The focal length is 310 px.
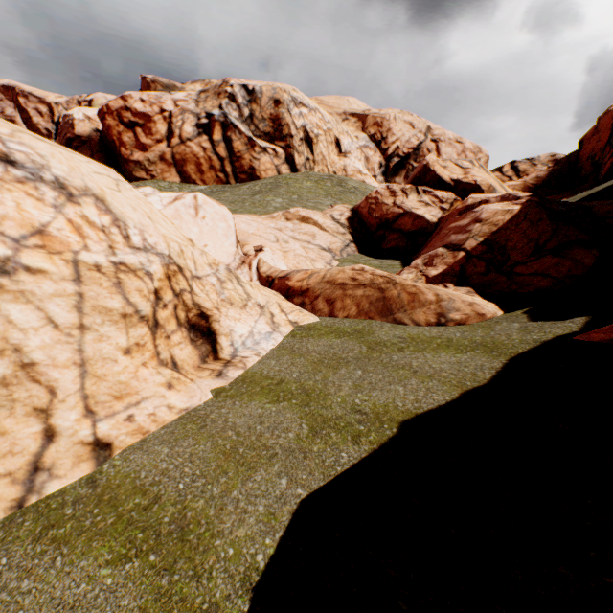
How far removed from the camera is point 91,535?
3717 mm

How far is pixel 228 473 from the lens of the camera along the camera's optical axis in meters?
4.39

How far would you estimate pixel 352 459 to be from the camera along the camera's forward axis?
4.50 m

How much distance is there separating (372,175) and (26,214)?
59894mm

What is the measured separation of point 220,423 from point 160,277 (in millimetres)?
3111

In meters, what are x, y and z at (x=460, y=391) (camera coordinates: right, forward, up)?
(2.82, 5.62, -1.55)

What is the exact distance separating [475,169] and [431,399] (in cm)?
2234

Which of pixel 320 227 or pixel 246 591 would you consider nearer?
pixel 246 591

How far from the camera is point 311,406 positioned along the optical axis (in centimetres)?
572

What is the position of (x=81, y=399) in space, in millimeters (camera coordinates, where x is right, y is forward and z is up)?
(-3615, 4934, -1503)

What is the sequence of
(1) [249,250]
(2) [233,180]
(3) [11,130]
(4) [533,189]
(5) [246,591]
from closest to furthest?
(5) [246,591] → (3) [11,130] → (1) [249,250] → (4) [533,189] → (2) [233,180]

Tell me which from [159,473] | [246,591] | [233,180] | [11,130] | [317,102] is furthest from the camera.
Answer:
[317,102]

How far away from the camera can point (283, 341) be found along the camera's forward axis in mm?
8500

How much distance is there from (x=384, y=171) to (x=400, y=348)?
59.8 m

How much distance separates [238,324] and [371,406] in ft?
12.9

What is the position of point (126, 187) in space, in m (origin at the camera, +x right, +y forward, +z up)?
(-4.57, 7.80, 3.03)

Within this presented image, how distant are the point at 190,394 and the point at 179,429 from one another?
78 cm

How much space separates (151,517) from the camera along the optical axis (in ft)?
12.6

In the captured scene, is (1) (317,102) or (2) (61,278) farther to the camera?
(1) (317,102)

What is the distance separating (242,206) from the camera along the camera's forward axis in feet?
86.9

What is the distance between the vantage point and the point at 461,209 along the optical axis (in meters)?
16.5

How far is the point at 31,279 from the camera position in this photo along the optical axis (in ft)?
15.0

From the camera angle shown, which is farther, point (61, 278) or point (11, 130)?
point (11, 130)
